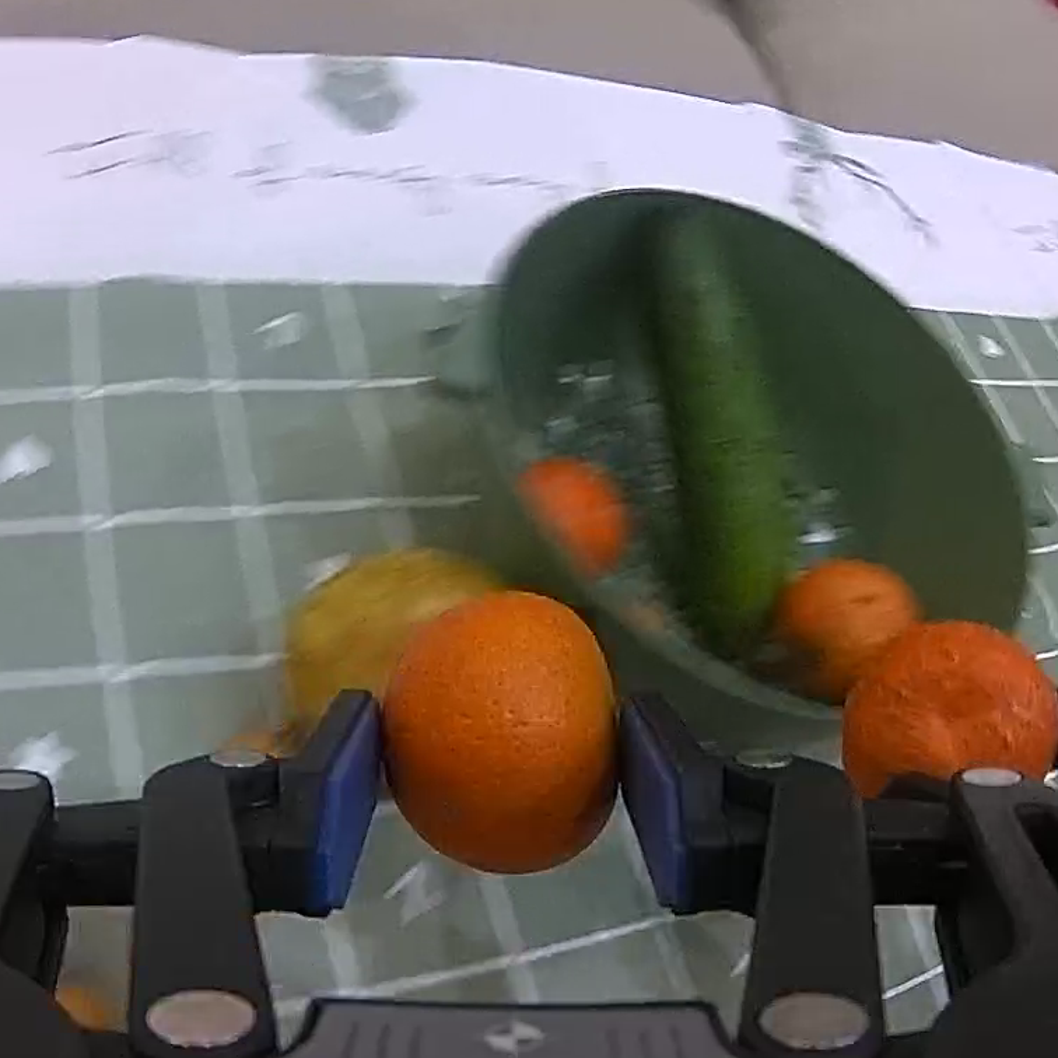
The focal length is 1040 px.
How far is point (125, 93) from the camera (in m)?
0.412
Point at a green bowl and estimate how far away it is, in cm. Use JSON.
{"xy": [899, 346], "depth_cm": 37.7}
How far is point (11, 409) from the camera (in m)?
0.313
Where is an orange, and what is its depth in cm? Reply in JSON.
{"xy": [501, 728], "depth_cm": 13.4}
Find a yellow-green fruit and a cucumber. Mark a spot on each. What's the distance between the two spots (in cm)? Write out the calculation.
Yellow-green fruit: pixel (367, 616), depth ≈ 25.7 cm
Cucumber: pixel (717, 428), depth ≈ 33.4 cm
Offset across the image ≈ 11.4 cm
Depth offset = 33.4 - 25.7 = 7.7 cm
Straight-line distance = √(offset across the image² + depth offset²) = √(11.4² + 7.7²) = 13.8 cm
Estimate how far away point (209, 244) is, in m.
0.381
